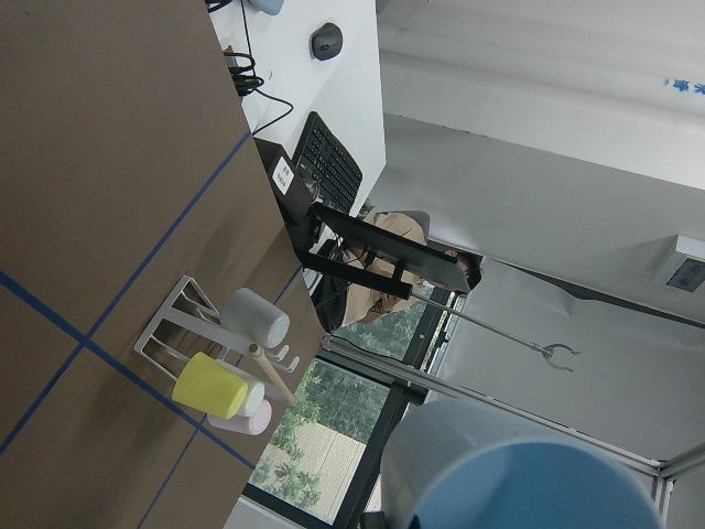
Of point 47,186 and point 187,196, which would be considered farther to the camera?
point 187,196

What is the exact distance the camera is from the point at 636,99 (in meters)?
2.256

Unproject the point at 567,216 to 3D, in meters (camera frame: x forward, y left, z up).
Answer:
(2.479, -1.039, 0.246)

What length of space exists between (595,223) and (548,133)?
51.1cm

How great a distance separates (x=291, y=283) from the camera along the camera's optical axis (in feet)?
3.770

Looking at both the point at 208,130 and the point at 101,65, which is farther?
the point at 208,130

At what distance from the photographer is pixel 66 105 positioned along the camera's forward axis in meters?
0.513

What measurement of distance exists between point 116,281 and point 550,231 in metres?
2.371

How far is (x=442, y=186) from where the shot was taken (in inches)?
105.96

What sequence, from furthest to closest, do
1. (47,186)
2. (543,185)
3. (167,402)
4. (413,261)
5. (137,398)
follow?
(543,185) > (413,261) > (167,402) > (137,398) > (47,186)

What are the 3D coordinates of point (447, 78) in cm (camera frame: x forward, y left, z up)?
(246.6, -45.6, 90.8)

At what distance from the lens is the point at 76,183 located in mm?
553

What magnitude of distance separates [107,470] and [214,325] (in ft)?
0.906

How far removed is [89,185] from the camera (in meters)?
0.570

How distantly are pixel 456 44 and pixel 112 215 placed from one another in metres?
2.239

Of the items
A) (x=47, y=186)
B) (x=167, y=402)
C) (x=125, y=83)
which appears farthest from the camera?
(x=167, y=402)

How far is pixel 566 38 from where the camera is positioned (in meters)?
2.432

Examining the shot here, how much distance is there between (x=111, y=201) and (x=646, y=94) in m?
2.340

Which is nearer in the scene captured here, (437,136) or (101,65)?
(101,65)

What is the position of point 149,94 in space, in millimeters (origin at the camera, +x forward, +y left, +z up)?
(606, 241, 205)

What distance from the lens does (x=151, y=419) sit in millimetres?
821

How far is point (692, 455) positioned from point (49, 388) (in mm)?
1178

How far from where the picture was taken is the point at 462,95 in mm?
2412
